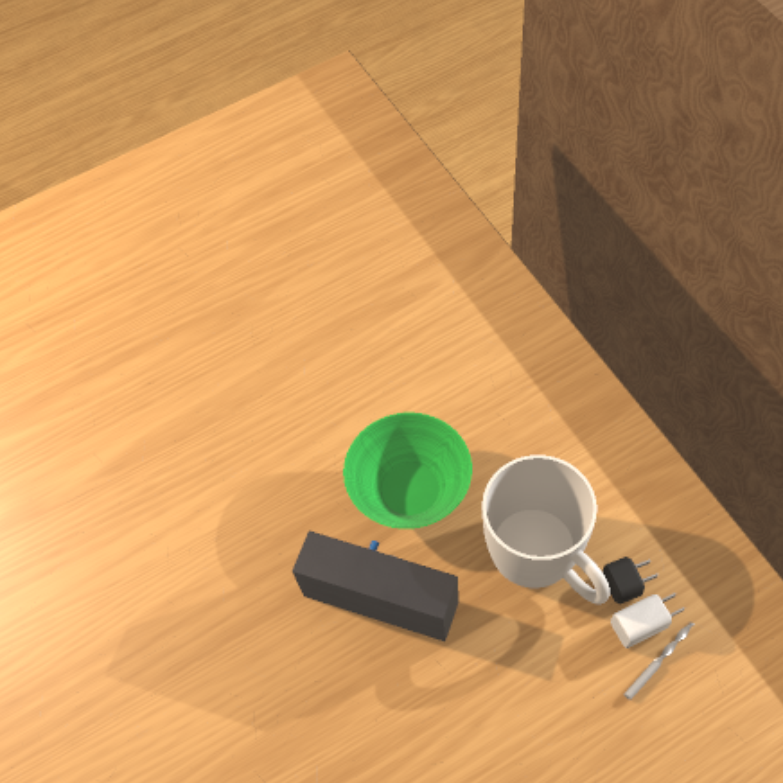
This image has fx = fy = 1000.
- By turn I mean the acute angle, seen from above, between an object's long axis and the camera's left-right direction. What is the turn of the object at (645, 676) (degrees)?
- 45°
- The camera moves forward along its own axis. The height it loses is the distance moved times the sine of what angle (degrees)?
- 60°
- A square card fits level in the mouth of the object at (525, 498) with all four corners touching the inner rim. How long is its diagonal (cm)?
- 8 centimetres
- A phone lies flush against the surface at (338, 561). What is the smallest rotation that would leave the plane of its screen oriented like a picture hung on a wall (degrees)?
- 90°
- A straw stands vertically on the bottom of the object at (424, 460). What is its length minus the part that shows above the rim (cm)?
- 4 centimetres
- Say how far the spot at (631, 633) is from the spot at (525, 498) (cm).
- 14 centimetres
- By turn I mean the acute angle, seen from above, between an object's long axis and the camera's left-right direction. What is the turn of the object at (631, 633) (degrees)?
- 25°
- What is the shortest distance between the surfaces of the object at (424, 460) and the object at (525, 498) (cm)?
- 2 centimetres
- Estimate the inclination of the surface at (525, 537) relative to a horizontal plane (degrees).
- 0°
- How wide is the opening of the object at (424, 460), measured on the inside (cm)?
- 10 centimetres
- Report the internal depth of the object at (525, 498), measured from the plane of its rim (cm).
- 8 centimetres
